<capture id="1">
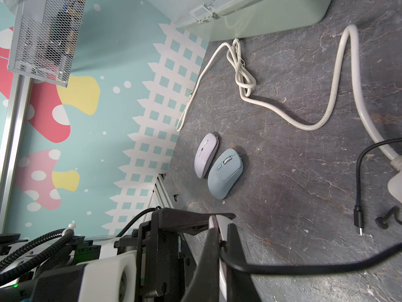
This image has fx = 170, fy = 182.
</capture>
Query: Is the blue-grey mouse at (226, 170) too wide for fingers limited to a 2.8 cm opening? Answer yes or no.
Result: yes
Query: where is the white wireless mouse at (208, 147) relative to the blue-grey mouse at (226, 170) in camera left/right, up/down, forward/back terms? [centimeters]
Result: left by 4.2, up by 4.1 and forward by 8.2
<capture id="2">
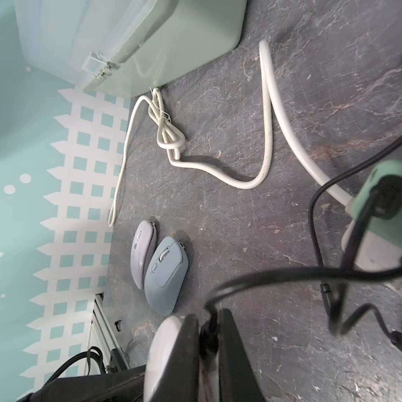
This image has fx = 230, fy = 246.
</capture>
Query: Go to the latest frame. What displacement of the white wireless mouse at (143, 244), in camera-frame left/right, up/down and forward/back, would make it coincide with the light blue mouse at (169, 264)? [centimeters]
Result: right by 5.6, down by 1.0 and back by 8.3
